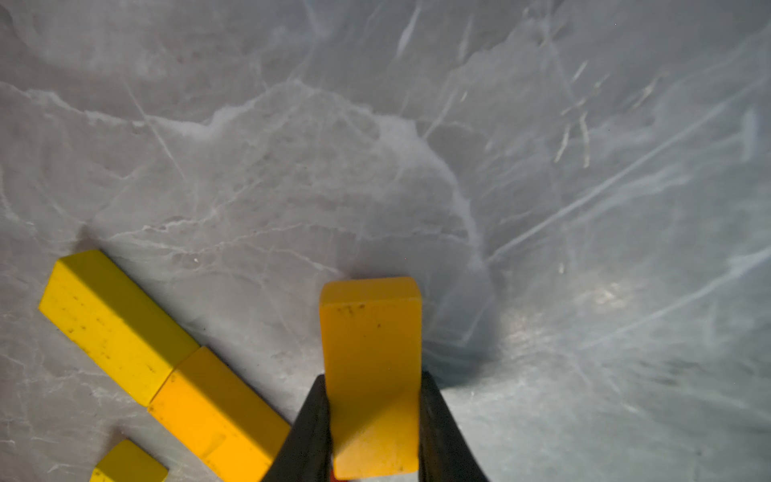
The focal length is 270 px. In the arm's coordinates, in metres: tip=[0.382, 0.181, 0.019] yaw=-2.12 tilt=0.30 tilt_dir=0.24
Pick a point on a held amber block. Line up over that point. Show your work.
Held amber block: pixel (369, 334)
Spot straight below the gripper: (379, 389)
Offset right in the picture ~ 0.000 m
Offset up in the picture ~ 0.028 m
Picture right, in the arm's axes = (cos(yaw), sin(yaw)) = (cos(-2.12), sin(-2.12)) = (-0.522, -0.853)
Picture up, in the arm's axes = (-sin(yaw), cos(yaw)) = (0.853, -0.522)
Move = offset right * picture right + offset up * picture up = 0.000 * (-0.522, -0.853) + 0.028 * (0.853, -0.522) = (0.024, -0.015) m
Target = tip + move = (0.382, 0.181) + (0.024, -0.015) = (0.406, 0.166) m
Length of the move = sqrt(0.024**2 + (-0.015)**2) = 0.028 m
Lined up to begin with (within 0.02 m)? 0.028 >= 0.02, so no
